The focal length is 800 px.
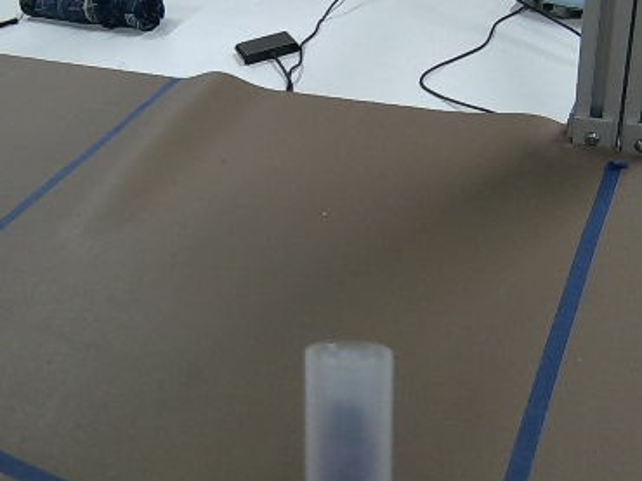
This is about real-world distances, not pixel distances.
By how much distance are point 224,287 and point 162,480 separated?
14.0 centimetres

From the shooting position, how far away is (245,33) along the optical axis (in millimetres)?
1074

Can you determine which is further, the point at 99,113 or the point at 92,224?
the point at 99,113

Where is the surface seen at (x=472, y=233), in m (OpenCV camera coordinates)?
(0.098, -0.005, 0.524)

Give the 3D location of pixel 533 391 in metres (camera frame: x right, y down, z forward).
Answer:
(0.108, 0.077, 0.423)

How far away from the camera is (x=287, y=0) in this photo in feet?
3.76

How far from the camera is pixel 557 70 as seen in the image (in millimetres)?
895

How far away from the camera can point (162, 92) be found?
72.8 centimetres

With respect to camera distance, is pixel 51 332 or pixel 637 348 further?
pixel 51 332

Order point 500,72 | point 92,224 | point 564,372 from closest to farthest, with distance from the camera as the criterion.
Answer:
point 564,372 → point 92,224 → point 500,72

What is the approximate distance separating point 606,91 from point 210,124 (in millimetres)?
312

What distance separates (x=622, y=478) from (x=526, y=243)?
0.17 meters

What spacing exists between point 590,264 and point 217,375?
0.757 ft

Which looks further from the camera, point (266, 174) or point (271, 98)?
point (271, 98)

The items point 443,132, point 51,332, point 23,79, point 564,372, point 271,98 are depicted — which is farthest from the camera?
point 23,79

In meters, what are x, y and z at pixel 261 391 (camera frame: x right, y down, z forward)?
(-0.033, 0.081, 0.440)

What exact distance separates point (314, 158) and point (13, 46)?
716 mm

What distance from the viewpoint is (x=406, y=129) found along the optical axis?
24.91 inches

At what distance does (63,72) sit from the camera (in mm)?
792

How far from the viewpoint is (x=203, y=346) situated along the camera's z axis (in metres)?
0.47

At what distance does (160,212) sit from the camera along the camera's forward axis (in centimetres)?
58.1

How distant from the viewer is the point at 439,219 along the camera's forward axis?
0.54 meters
